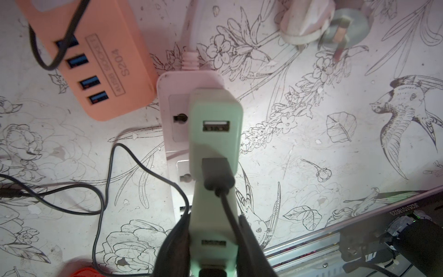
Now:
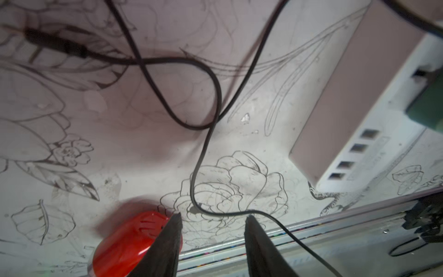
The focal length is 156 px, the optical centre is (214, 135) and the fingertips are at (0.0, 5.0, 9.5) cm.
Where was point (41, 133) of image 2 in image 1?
[9, 229]
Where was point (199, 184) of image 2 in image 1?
[116, 244]
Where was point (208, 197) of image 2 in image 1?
[127, 252]
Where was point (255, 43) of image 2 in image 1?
[108, 168]
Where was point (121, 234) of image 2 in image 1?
out of view
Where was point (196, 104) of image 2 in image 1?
[91, 200]
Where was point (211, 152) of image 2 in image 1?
[114, 223]
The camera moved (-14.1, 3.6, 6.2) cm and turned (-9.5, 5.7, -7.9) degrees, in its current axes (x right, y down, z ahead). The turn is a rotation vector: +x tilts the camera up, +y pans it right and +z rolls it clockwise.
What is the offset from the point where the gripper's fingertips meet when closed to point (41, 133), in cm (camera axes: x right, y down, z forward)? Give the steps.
In image 1: (9, 229)
Lens distortion: small
With the camera's turn undone = (9, 229) rotated by (9.5, -5.7, 7.9) degrees = (-32, 177)
Shift in x = -32 − 41 = -73 px
Pixels from centre = -32 − 214 = -246 px
Depth = (focal length × move right − pixels from centre × move ahead) / shift = (156 × (-14.1) − (-246) × 6.2) / (-73) = (-2199.6 − (-1525.2)) / (-73) = -674.4 / (-73) = 9.2 cm
Right of the camera = (x − centre x) × depth / focal length = (41 − 214) × 9.2 / 156 = -10.2 cm
Down from the camera = (y − centre y) × depth / focal length = (133 − 135) × 9.2 / 156 = -0.1 cm
From the fingertips = (right, down, depth) − fingertips = (-10.2, -0.1, 9.2) − (0.0, 5.0, 9.5) = (-10.2, -5.1, -0.3) cm
Between the fingers? no
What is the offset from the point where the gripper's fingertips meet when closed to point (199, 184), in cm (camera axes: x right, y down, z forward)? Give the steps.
In image 1: (116, 244)
Lens distortion: small
With the camera's turn undone = (116, 244) rotated by (9.5, -5.7, 7.9) degrees = (91, 201)
Shift in x = 91 − 199 = -108 px
Pixels from centre = 91 − 214 = -123 px
Depth = (focal length × move right − pixels from centre × move ahead) / shift = (156 × (-14.1) − (-123) × 6.2) / (-108) = (-2199.6 − (-762.6)) / (-108) = -1437 / (-108) = 13.3 cm
Right of the camera ≈ -1.2 cm
Down from the camera ≈ 3.9 cm
From the fingertips = (right, down, depth) − fingertips = (-1.2, 3.9, 13.3) − (0.0, 5.0, 9.5) = (-1.2, -1.1, 3.8) cm
Between the fingers? no
